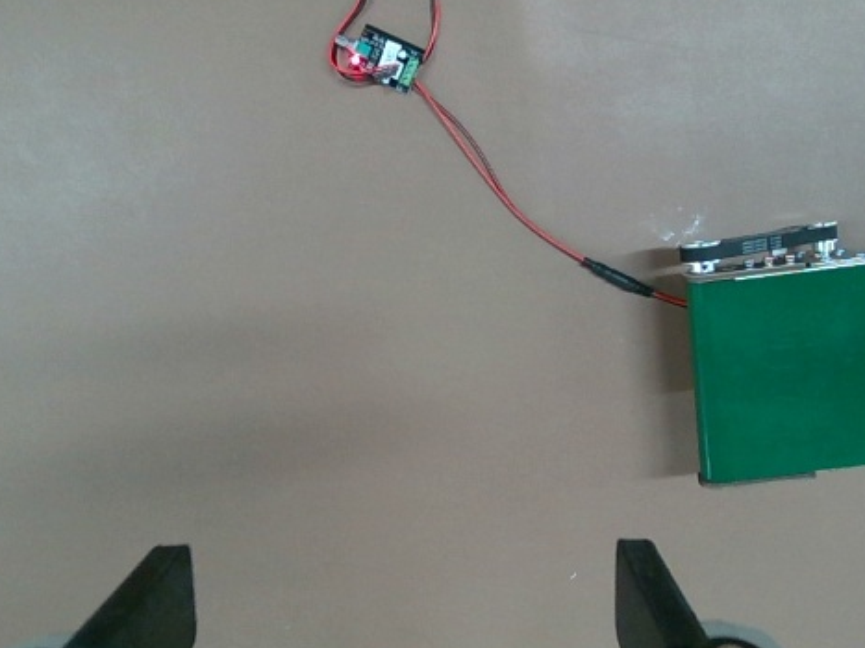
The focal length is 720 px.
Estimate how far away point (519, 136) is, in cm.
55.1
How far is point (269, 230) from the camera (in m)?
0.565
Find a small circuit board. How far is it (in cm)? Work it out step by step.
Location: (384, 56)
Edges: (352, 44), (416, 73)
Size in pixels = √((416 − 352)² + (73 − 44)²) = 70 px
Actual size ≈ 5.2 cm
Distance from the camera = focal length × actual size / size in pixels = 720 × 5.2 / 70 = 53.5 cm
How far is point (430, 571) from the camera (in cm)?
60.7
